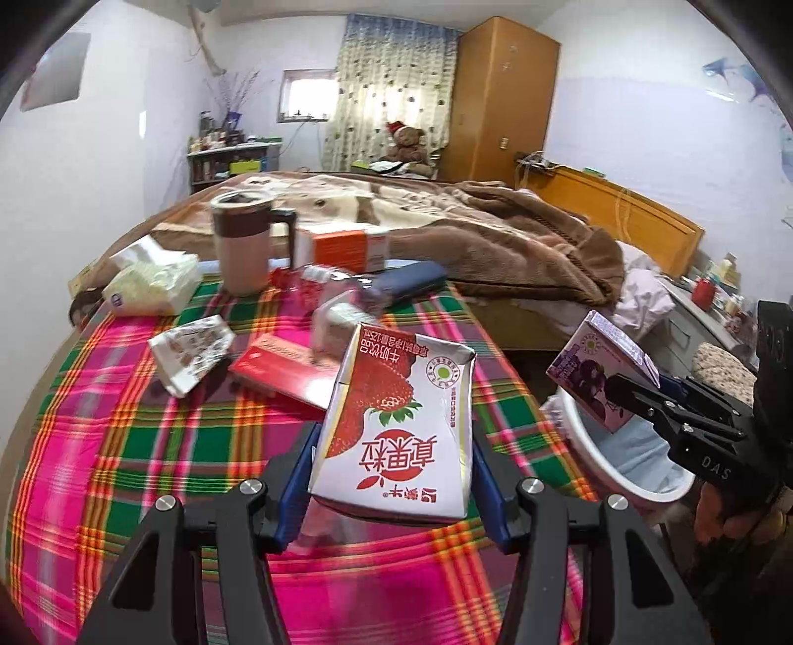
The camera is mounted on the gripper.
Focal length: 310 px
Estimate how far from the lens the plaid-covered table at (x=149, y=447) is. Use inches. ~7.4 inches
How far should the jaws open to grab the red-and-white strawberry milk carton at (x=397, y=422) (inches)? ~1.9 inches
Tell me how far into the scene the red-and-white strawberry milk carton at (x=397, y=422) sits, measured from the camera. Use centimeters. ~9.8 centimeters
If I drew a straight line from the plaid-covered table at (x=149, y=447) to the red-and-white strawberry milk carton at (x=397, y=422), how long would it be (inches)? ~9.2 inches
